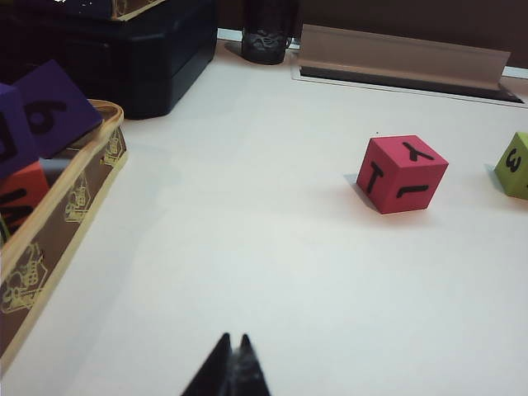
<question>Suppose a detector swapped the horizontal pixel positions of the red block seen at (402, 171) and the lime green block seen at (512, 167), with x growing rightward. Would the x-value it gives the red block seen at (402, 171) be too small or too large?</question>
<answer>Too large</answer>
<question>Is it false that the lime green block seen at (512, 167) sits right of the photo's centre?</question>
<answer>No</answer>
